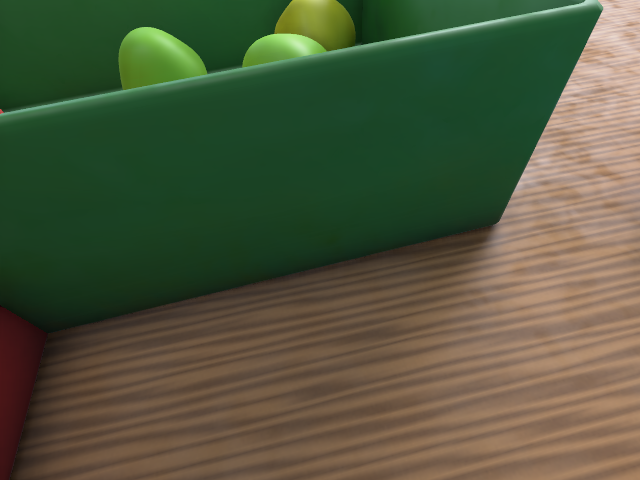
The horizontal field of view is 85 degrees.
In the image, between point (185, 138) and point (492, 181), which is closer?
point (185, 138)

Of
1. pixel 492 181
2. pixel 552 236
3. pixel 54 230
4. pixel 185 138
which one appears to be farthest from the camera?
pixel 552 236

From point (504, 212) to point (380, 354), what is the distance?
0.683 ft

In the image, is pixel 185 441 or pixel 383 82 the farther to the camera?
pixel 185 441

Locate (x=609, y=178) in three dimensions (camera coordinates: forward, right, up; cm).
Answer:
(39.2, 32.2, 6.8)

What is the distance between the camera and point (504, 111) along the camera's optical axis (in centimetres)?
24.9

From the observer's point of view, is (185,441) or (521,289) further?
(521,289)

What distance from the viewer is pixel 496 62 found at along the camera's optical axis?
218 mm

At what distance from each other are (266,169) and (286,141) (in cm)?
2.5

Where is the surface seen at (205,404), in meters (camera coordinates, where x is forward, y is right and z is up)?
(0.276, -0.090, -0.129)

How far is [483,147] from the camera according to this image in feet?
0.890

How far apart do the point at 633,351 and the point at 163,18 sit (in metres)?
0.687

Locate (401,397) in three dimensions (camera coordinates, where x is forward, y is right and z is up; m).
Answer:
(0.269, 0.062, -0.120)

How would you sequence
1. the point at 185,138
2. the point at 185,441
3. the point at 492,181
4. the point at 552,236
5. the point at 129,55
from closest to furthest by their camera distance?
1. the point at 185,138
2. the point at 185,441
3. the point at 492,181
4. the point at 552,236
5. the point at 129,55

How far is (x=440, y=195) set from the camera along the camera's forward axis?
0.303 m

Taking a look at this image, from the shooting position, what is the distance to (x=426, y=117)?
0.778ft

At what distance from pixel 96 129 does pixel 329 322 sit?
0.725 ft

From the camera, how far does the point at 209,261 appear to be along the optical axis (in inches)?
11.72

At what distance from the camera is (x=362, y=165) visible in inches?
10.08

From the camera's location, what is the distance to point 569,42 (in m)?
0.219

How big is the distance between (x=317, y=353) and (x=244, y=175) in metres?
0.158

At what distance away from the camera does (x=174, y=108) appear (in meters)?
0.193

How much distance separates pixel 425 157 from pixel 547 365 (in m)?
0.188
